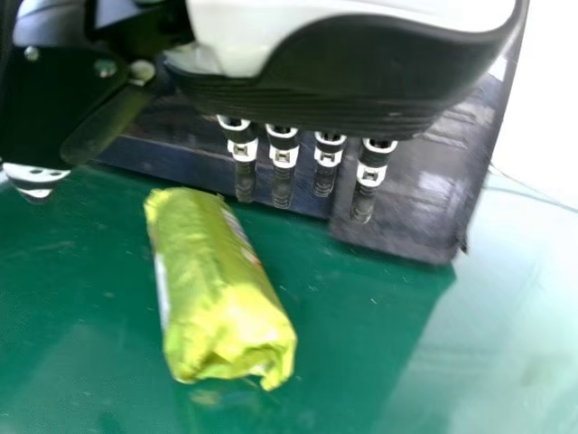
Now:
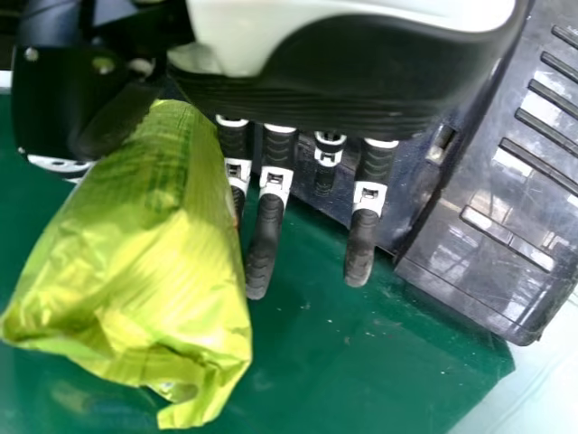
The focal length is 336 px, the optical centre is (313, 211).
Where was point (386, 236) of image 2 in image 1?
[320, 208]
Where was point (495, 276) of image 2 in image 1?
[402, 218]
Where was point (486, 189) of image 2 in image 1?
hidden
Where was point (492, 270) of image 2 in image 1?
[398, 215]
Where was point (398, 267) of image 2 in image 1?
[330, 232]
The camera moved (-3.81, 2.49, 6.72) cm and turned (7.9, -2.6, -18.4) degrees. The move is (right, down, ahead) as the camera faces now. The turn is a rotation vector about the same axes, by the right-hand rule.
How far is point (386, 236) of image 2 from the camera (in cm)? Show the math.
Match in image 1: (320, 208)
Lens distortion: small
With the camera's turn undone = (320, 208) rotated by (-7.9, 2.6, 18.4) degrees = (328, 259)
Shift in x = 328 − 386 = -58 px
Pixels from centre = 328 − 313 = 15 px
Depth = (focal length × move right − pixels from centre × move ahead) / shift = (336 × (-3.81) − 15 × 6.72) / (-58) = (-1280.16 − 100.8) / (-58) = -1380.96 / (-58) = 23.8 cm
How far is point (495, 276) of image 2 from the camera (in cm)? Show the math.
Match in image 1: (402, 218)
Lens distortion: too large to triangulate
Estimated depth ≈ 18.2 cm
